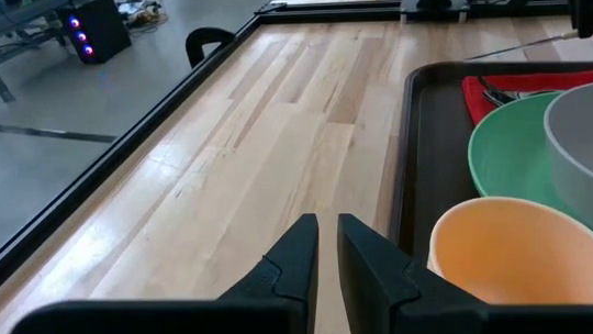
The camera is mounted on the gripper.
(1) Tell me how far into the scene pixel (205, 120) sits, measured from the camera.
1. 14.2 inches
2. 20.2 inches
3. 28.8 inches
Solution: 2
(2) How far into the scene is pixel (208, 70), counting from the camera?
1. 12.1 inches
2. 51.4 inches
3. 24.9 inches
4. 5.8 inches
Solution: 3
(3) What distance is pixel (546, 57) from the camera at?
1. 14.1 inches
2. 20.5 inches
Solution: 2
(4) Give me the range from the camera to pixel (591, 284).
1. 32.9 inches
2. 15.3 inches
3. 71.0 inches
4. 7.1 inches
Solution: 4
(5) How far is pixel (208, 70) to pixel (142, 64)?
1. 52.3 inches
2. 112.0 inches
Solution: 2
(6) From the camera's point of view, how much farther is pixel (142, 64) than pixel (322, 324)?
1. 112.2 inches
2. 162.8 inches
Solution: 1
